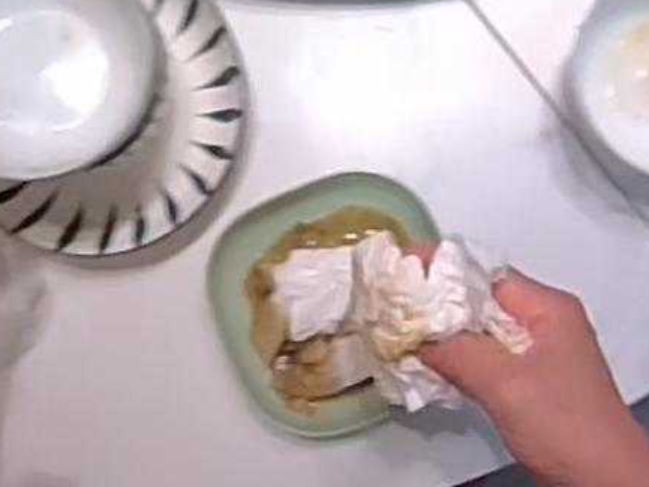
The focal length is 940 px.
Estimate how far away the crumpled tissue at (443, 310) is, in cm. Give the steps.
Edges: (352, 328), (525, 329)
Actual size ≈ 7.7 cm
Size in pixels = √((525 − 352)² + (329 − 328)²) = 173 px
Distance = focal length × actual size / size in pixels = 940 × 7.7 / 173 = 41.8 cm
